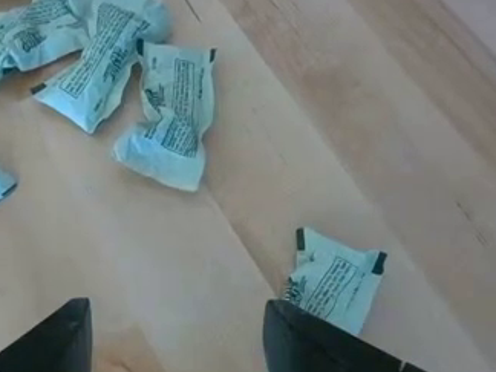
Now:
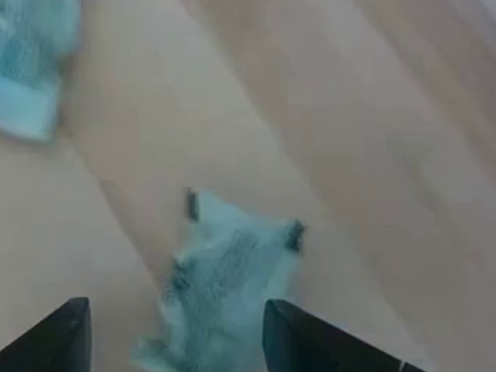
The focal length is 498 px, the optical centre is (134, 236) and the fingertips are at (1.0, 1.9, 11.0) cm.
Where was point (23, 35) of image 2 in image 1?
[179, 119]
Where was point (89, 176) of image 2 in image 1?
[225, 219]
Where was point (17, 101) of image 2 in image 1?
[176, 165]
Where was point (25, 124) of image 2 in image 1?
[181, 182]
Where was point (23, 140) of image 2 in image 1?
[179, 192]
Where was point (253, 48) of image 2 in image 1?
[343, 125]
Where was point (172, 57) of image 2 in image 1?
[282, 132]
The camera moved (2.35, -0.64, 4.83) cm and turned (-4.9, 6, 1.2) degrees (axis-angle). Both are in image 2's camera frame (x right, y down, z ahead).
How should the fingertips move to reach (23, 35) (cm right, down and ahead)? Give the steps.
Same point in image 1: (179, 119)
Lens distortion: small
Without the rotation = (179, 119) rotated by (4.9, -6, -1.2) degrees = (124, 73)
Parallax in x = 124 - 23 = 101 px
Pixels from centre = 124 - 134 = -10 px
Depth = (focal length × move right - pixels from centre × move ahead) / parallax = (498 × 2.35 - (-10) × 4.83) / 101 = (1170.3 - (-48.3)) / 101 = 1218.6 / 101 = 12.1 cm
Right of the camera = (x - centre x) × depth / focal length = (23 - 134) × 12.1 / 498 = -2.7 cm
Down from the camera = (y - centre y) × depth / focal length = (35 - 236) × 12.1 / 498 = -4.9 cm
Offset = (right, down, depth) - fingertips = (-2.7, -4.9, 12.1) - (1.0, 1.9, 11.0) = (-3.7, -6.8, 1.1) cm
Between the fingers? no
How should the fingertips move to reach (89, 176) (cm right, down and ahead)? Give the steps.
Same point in image 1: (225, 219)
Lens distortion: small
Without the rotation = (225, 219) rotated by (4.9, -6, -1.2) degrees = (172, 175)
Parallax in x = 172 - 89 = 83 px
Pixels from centre = 172 - 134 = 38 px
Depth = (focal length × move right - pixels from centre × move ahead) / parallax = (498 × 2.35 - 38 × 4.83) / 83 = (1170.3 - 183.54) / 83 = 986.76 / 83 = 11.9 cm
Right of the camera = (x - centre x) × depth / focal length = (89 - 134) × 11.9 / 498 = -1.1 cm
Down from the camera = (y - centre y) × depth / focal length = (176 - 236) × 11.9 / 498 = -1.4 cm
Offset = (right, down, depth) - fingertips = (-1.1, -1.4, 11.9) - (1.0, 1.9, 11.0) = (-2.1, -3.3, 0.9) cm
Between the fingers? no
